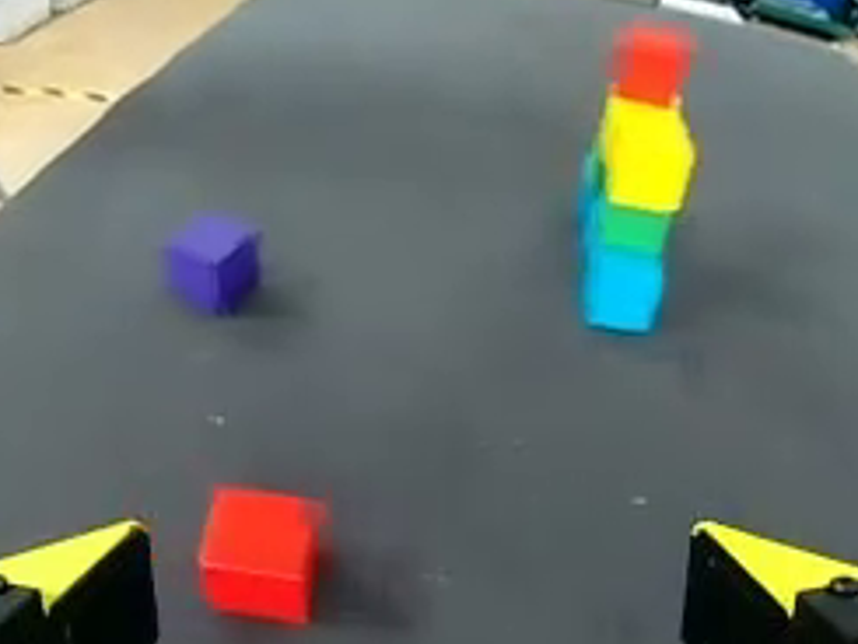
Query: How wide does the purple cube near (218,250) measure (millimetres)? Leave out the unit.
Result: 41
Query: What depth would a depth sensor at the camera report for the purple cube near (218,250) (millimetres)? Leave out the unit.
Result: 311
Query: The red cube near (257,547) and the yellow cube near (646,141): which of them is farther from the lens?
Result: yellow cube
